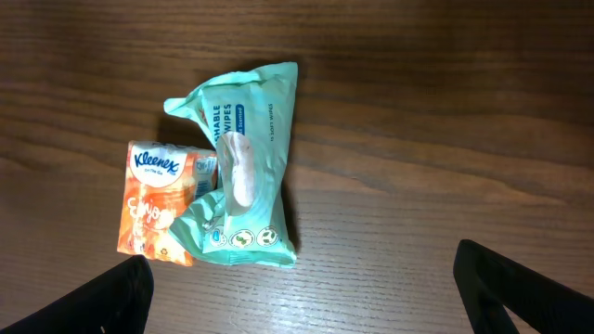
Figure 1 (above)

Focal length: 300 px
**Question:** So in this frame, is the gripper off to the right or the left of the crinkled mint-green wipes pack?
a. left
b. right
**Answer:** b.

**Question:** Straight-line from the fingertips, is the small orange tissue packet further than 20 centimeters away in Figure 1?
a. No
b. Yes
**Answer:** a.

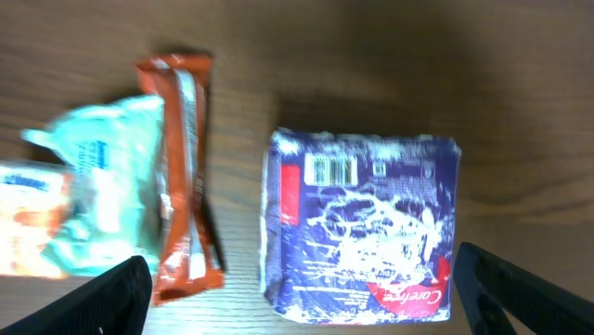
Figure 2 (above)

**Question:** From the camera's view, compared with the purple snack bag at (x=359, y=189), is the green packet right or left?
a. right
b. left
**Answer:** b.

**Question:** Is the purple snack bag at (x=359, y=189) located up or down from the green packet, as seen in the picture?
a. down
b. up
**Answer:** a.

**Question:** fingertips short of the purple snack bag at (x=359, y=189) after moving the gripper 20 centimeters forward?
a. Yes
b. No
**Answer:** b.

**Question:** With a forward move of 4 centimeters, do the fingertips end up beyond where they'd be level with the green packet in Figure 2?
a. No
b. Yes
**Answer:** a.

